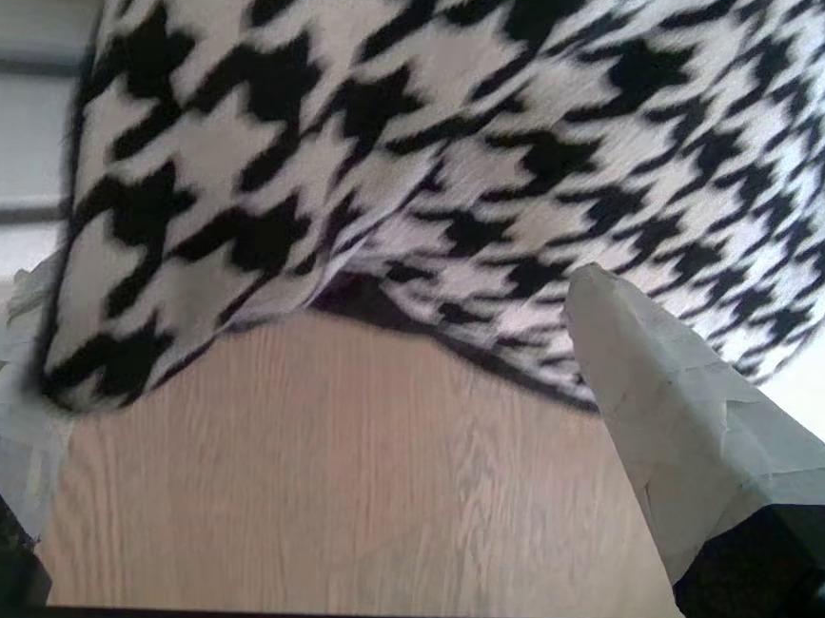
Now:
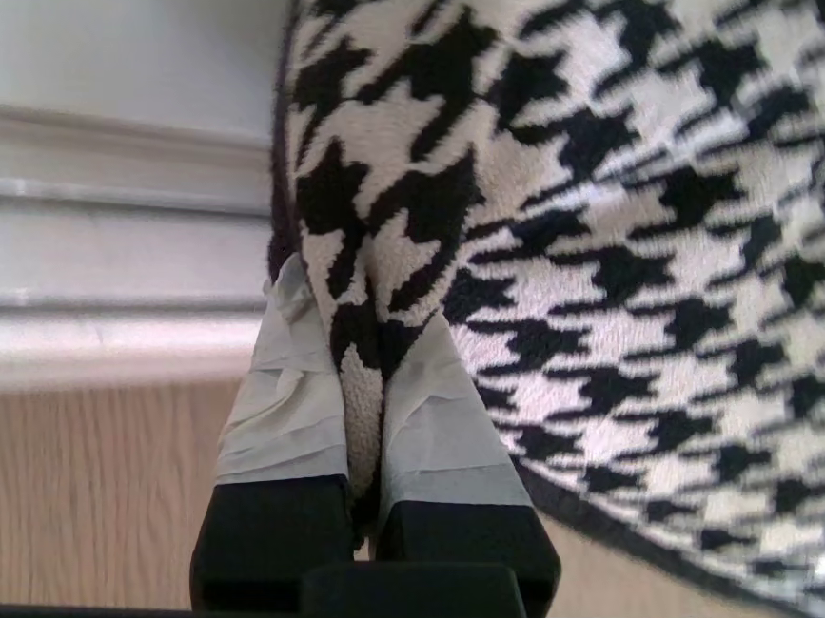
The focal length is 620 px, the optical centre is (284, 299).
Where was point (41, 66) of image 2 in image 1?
out of view
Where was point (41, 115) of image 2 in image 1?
out of view
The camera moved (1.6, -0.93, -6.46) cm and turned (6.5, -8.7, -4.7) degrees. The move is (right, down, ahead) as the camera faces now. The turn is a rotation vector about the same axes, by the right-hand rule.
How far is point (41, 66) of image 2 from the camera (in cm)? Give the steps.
Same point in image 1: out of view, so can't triangulate
Depth by eye ≈ 23.7 cm
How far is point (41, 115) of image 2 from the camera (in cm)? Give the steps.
Same point in image 1: out of view, so can't triangulate
Depth by eye ≈ 23.9 cm
